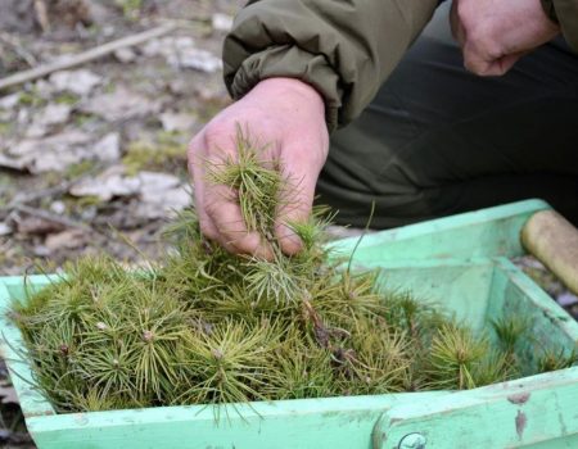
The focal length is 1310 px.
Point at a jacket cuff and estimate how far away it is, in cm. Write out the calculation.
Position in the image: (288, 69)
Edges: (225, 63), (341, 90)
Size in pixels = √((341 − 225)² + (90 − 63)²) = 119 px
True size ≈ 9.5 cm
Distance = focal length × true size / size in pixels = 1310 × 9.5 / 119 = 104.6 cm
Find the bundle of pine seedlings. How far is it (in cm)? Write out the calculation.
Position in the image: (247, 321)
Edges: (12, 317), (559, 363)
Size in pixels = √((559 − 12)² + (363 − 317)²) = 549 px
True size ≈ 40.2 cm
Distance = focal length × true size / size in pixels = 1310 × 40.2 / 549 = 95.9 cm
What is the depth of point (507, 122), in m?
1.352
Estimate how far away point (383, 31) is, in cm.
110.5
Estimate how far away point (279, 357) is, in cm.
94.6
